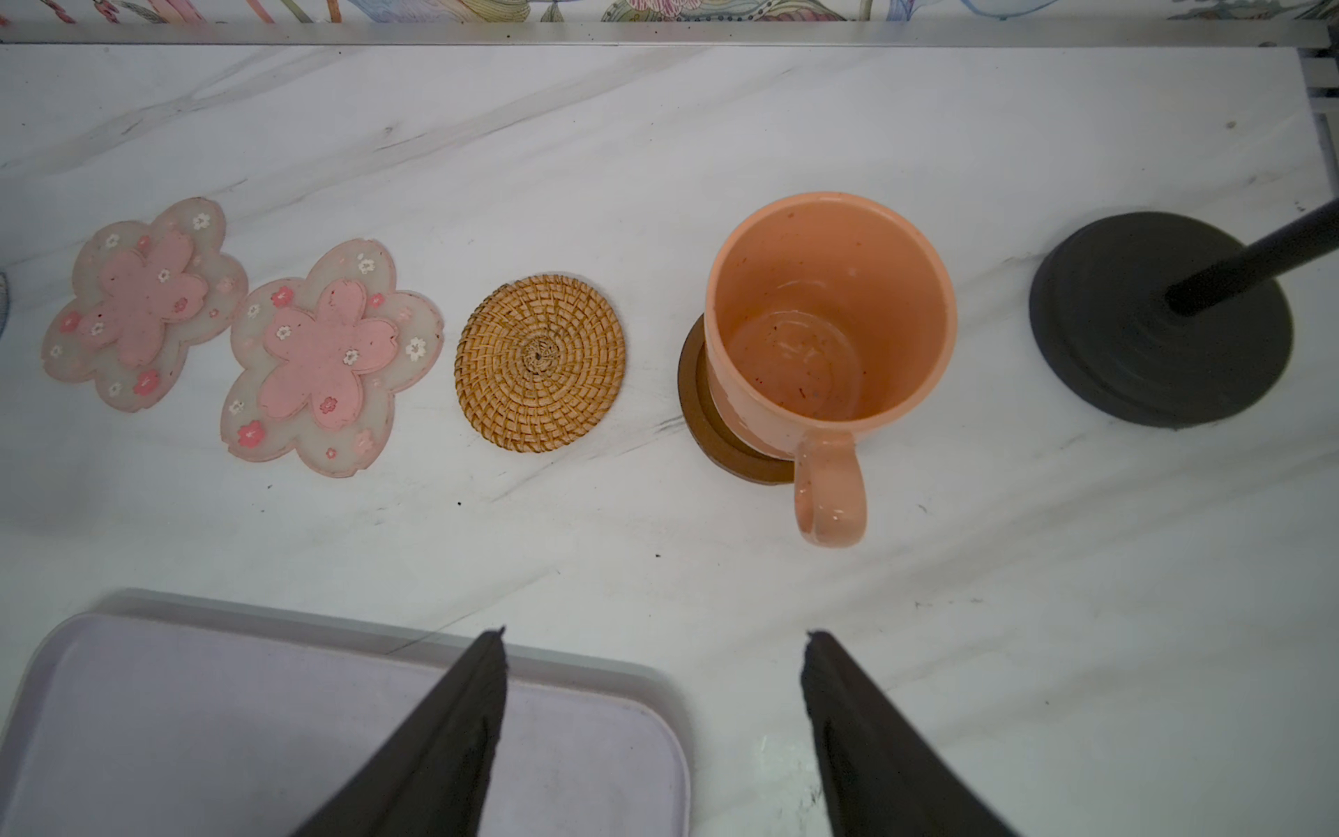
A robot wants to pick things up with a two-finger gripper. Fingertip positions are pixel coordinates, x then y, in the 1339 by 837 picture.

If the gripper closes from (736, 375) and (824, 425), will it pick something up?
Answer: No

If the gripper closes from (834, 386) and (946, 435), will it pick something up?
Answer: Yes

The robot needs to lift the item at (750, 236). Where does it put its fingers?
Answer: [[686, 346], [882, 460]]

